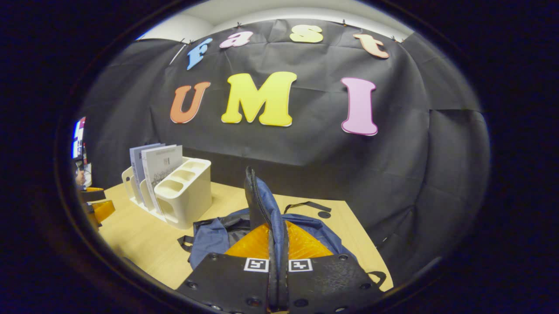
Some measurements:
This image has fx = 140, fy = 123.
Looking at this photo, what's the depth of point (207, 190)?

18.3 inches

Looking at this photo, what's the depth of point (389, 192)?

20.7 inches

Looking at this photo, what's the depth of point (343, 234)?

16.2 inches

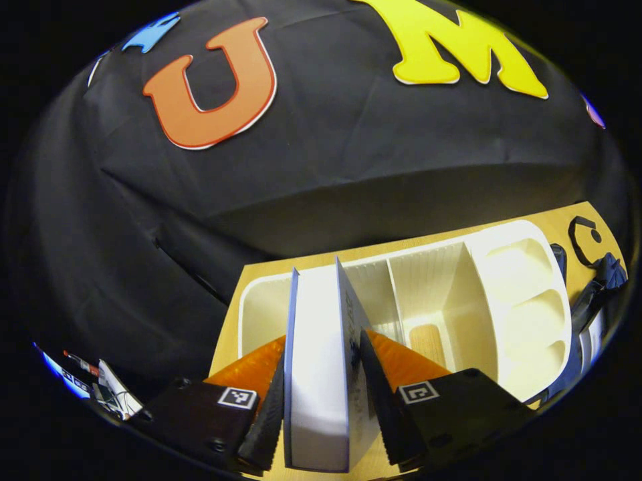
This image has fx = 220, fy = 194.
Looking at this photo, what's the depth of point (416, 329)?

10.9 inches

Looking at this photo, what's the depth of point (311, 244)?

17.7 inches

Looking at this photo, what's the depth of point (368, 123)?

10.6 inches

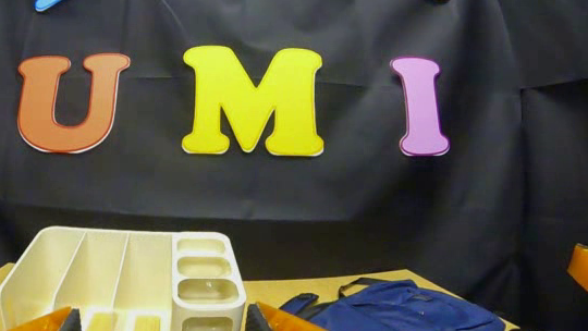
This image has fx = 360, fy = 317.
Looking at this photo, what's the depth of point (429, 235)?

35.6 inches

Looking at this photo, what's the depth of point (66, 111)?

26.8 inches

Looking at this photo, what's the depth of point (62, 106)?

26.7 inches

